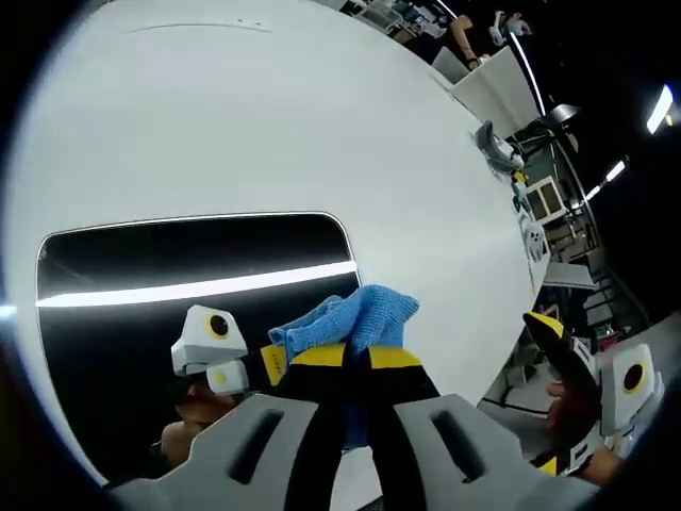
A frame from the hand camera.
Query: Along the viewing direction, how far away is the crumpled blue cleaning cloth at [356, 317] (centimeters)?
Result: It's 11.9 centimeters away.
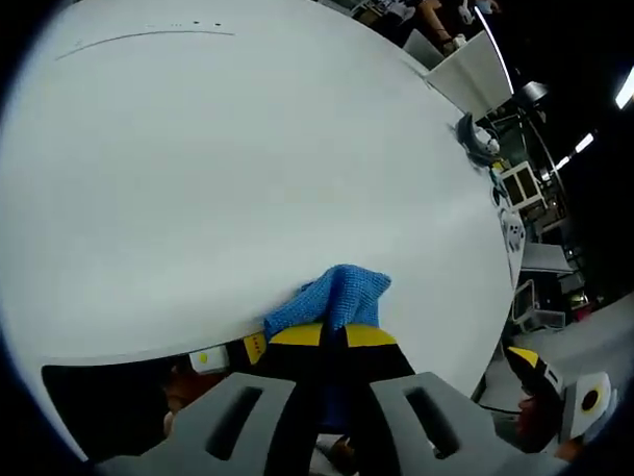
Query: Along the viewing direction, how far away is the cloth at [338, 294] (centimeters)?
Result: It's 12.1 centimeters away.
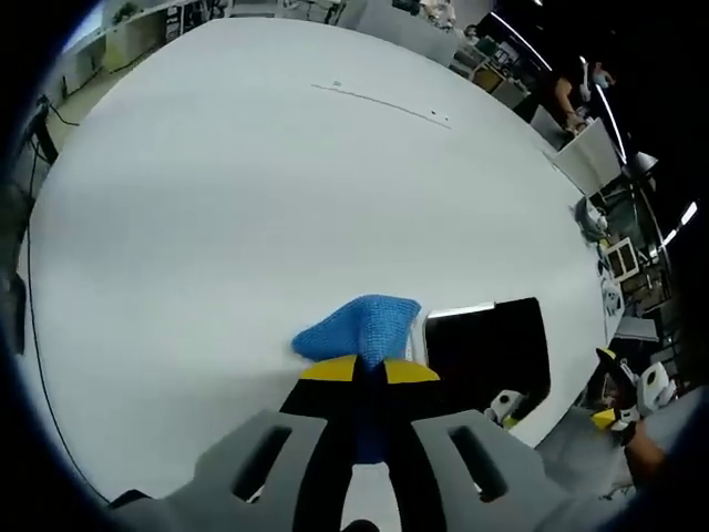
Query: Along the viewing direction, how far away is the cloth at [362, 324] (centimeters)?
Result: It's 12.6 centimeters away.
